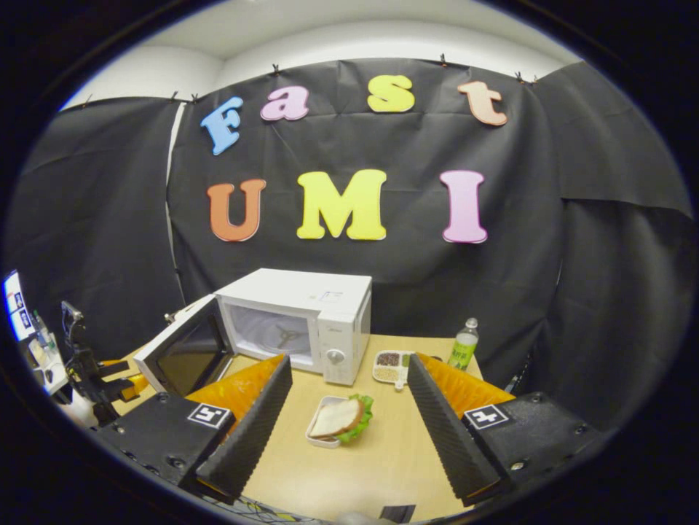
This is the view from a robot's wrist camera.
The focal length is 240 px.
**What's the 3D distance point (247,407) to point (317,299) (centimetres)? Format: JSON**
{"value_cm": 50.9}

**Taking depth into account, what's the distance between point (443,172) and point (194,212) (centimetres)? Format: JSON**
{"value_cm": 118.5}

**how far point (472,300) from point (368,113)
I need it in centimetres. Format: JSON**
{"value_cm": 94.5}

